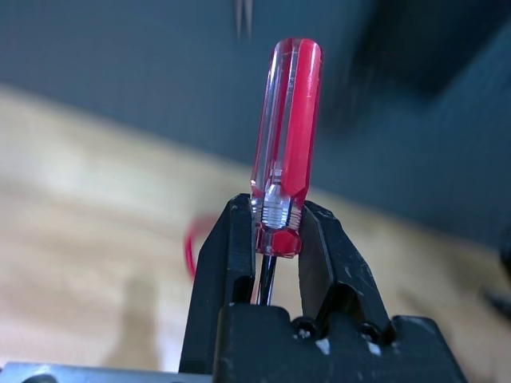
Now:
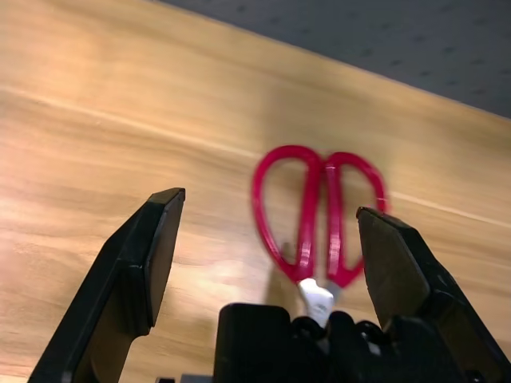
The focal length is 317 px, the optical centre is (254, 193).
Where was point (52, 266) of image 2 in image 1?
[66, 280]
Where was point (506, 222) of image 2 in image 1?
hidden
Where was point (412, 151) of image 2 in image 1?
hidden
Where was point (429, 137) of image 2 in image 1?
hidden
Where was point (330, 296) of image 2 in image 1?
hidden
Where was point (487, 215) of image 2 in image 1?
hidden
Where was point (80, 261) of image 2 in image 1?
[85, 278]
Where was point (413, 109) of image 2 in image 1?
hidden
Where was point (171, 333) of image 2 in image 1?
[141, 325]
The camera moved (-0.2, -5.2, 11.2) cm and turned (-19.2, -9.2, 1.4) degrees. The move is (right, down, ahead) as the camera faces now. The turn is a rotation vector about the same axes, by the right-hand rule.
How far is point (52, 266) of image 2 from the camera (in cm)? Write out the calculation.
Match in image 1: (66, 280)
Lens distortion: small
With the camera's turn undone = (66, 280) rotated by (19.2, 9.2, -1.4) degrees = (135, 173)
Disparity in y = 173 - 266 = -93 px
Pixels from centre = 173 - 193 = -20 px
Depth = (focal length × move down - pixels from centre × move ahead) / disparity = (317 × (-5.2) - (-20) × 11.2) / (-93) = (-1648.4 - (-224)) / (-93) = -1424.4 / (-93) = 15.3 cm
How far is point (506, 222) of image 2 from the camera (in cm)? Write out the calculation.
Match in image 1: hidden, so can't triangulate
Depth ≈ 19.4 cm
